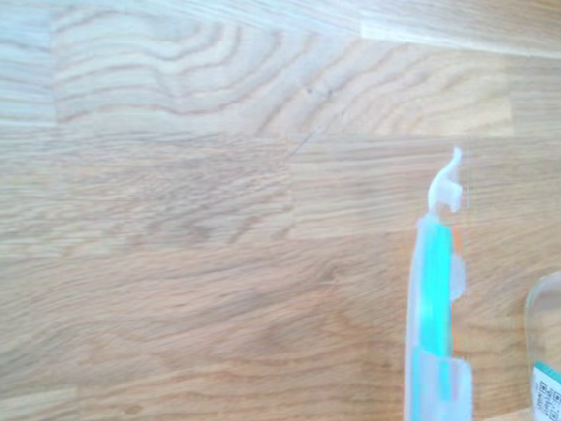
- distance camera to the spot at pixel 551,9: 372 millimeters
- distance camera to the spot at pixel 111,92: 244 millimeters
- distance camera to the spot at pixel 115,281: 236 millimeters
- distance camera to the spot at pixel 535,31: 362 millimeters
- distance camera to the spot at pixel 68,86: 237 millimeters
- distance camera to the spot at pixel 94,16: 245 millimeters
